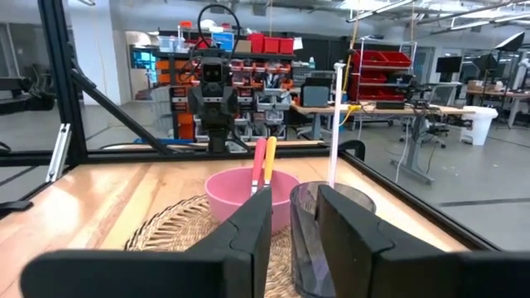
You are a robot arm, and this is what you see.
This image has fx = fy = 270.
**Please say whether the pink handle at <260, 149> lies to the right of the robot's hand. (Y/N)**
N

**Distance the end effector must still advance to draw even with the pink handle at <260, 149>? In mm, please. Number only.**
370

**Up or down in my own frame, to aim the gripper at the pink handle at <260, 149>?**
down

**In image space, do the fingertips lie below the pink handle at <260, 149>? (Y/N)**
Y

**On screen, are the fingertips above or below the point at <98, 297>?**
above

